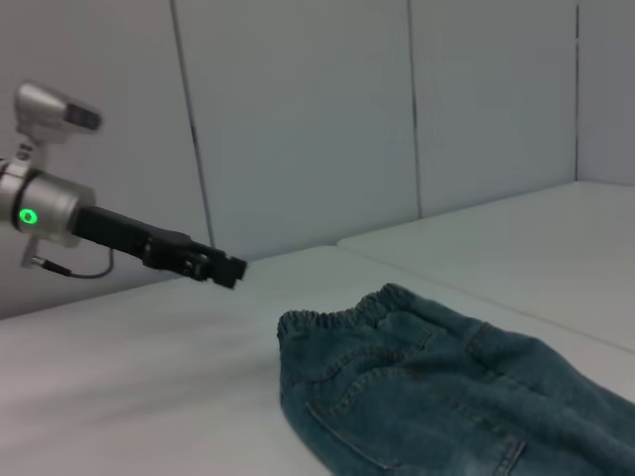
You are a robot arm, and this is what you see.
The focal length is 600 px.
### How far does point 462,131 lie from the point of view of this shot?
approximately 1077 mm

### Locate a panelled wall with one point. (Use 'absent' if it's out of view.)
298,118

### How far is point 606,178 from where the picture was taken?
approximately 1198 mm

